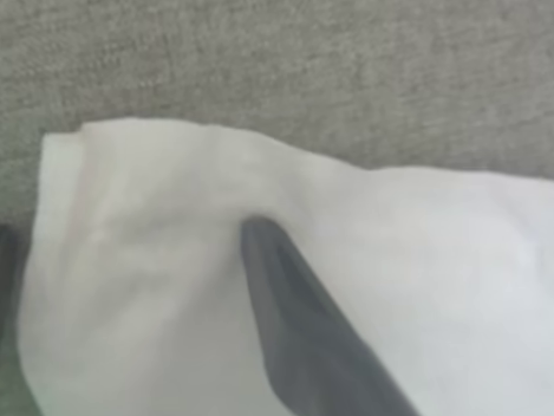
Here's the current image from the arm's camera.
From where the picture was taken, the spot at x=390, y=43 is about 9.6cm away.
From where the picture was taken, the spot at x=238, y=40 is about 8.8cm away.
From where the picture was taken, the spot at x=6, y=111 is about 7.8cm away.
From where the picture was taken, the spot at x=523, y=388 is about 12.0cm away.
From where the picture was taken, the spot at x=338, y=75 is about 9.4cm away.
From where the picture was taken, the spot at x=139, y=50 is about 8.3cm away.
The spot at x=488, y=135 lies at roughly 10.6cm from the camera.
